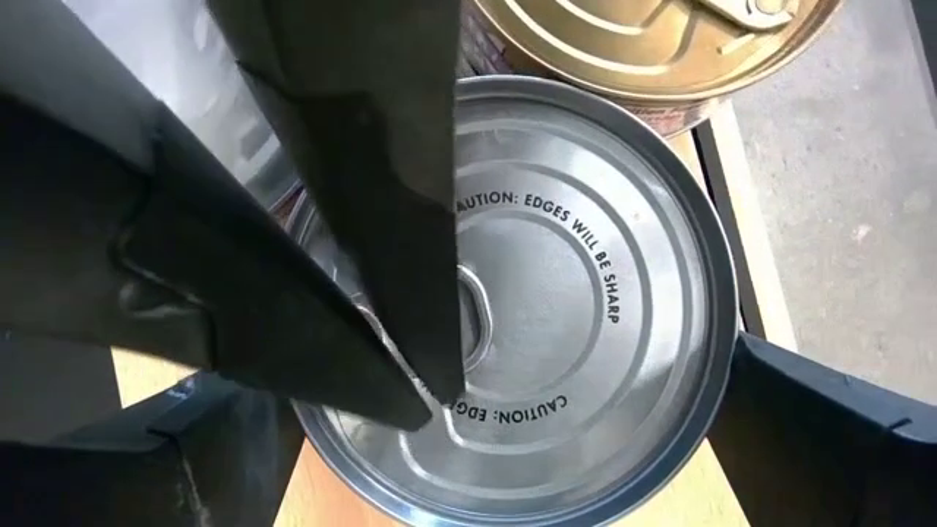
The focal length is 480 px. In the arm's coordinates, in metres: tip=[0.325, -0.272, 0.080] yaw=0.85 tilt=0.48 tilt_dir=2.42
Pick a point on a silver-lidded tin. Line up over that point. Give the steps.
Silver-lidded tin: pixel (586, 264)
Spot straight below the gripper: (513, 345)
Error right in the image: about 0.012 m
Error up in the image: about 0.016 m
Image right, in the arm's axes = (cos(yaw), sin(yaw)) = (cos(0.85), sin(0.85)) = (0.660, 0.751)
Image up, in the arm's axes = (-sin(yaw), cos(yaw)) = (-0.751, 0.660)
Move = error right * image right + error up * image up = 0.012 * (0.660, 0.751) + 0.016 * (-0.751, 0.660) = (-0.004, 0.020) m
New position = tip + move = (0.325, -0.272) + (-0.004, 0.020) = (0.321, -0.252) m
Distance to move = sqrt((-0.004)^2 + 0.020^2) = 0.02040 m
Already lined up (within 0.02 m)? 0.02040 >= 0.02, so no
